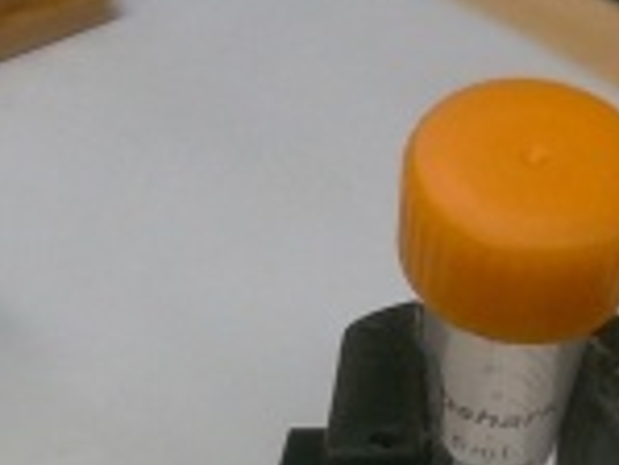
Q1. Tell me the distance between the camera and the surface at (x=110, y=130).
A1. About 387 millimetres.

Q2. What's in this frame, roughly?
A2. A clear tube with an orange screw cap sits between dark gripper jaws over a pale surface, with blurry wood-coloured pieces at the top corners.

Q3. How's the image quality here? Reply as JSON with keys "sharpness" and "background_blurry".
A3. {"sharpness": "soft", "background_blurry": true}

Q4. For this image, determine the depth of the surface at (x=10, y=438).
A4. About 278 millimetres.

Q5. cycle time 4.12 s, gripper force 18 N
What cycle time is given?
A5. 4.12 s

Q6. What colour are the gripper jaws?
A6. The jaws are black or very dark grey.

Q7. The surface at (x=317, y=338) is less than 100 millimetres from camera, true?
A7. No.

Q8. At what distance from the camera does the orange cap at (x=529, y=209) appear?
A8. About 64 millimetres.

